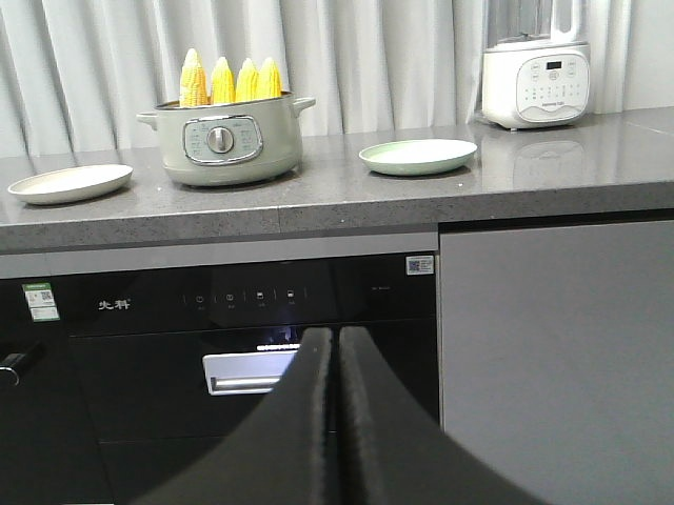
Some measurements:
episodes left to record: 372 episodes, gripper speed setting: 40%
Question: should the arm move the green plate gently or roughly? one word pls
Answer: Gently

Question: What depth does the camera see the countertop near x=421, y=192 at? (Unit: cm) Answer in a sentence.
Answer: It's roughly 77.9 centimeters from the lens.

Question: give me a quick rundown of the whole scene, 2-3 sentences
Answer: A speckled grey counter holds two shallow plates, a grey-green pot with corn sticking out of the top, and a white cooker with a control panel at the back right. Below the counter is a black panel with a silver handle-like piece on the left and plain grey cabinet fronts on the right. The wall behind looks like white vertical panels or curtain folds.

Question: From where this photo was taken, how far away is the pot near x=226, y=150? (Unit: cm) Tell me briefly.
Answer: 81.2 centimeters from the camera.

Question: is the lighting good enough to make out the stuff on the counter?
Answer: Yes, the counter is evenly lit and the items on it are clear.

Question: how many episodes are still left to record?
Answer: There are 372 episodes left to record.

